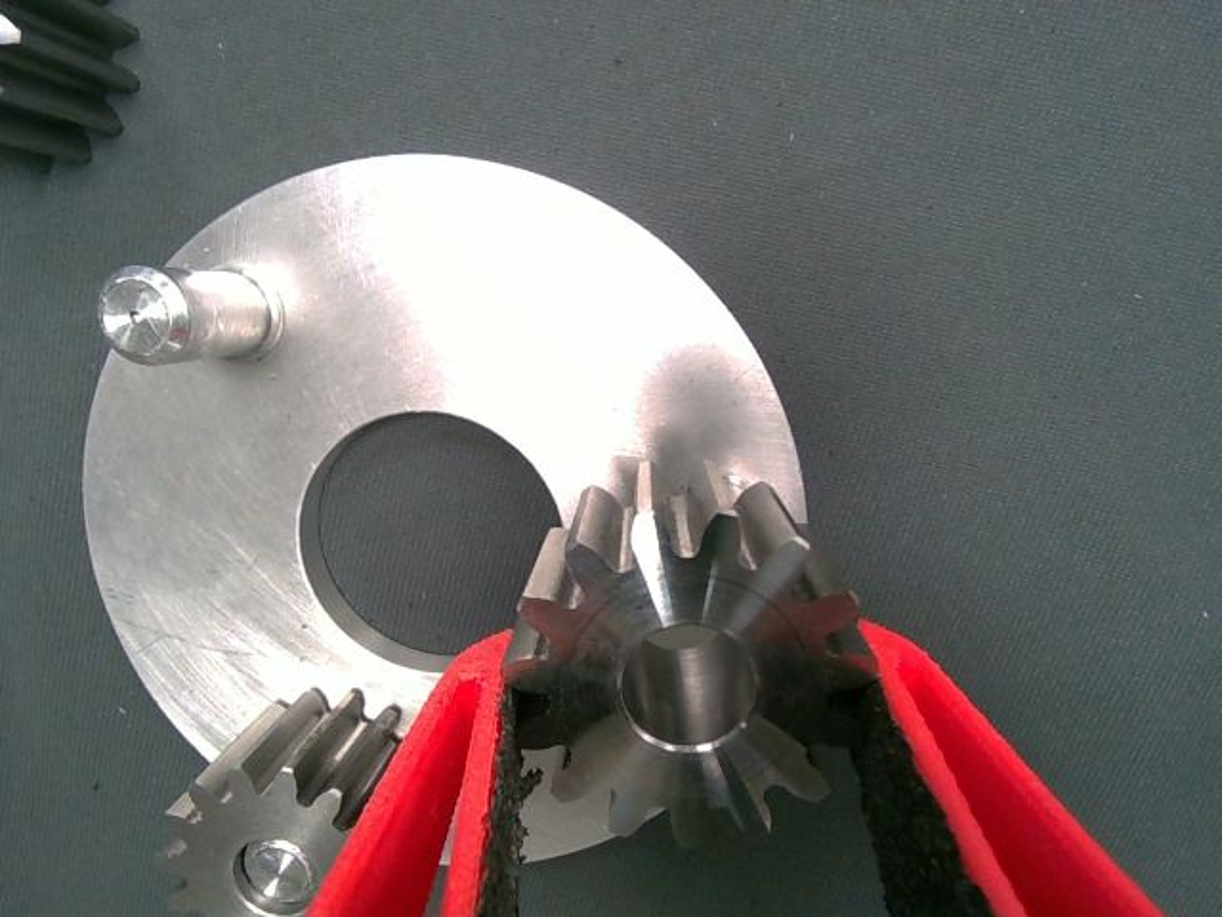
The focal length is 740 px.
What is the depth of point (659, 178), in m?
0.128
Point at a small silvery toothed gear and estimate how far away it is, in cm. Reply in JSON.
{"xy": [673, 692], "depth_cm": 8.3}
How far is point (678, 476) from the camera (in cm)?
13.1
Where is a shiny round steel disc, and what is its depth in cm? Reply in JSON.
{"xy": [464, 287], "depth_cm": 12.8}
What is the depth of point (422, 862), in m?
0.074
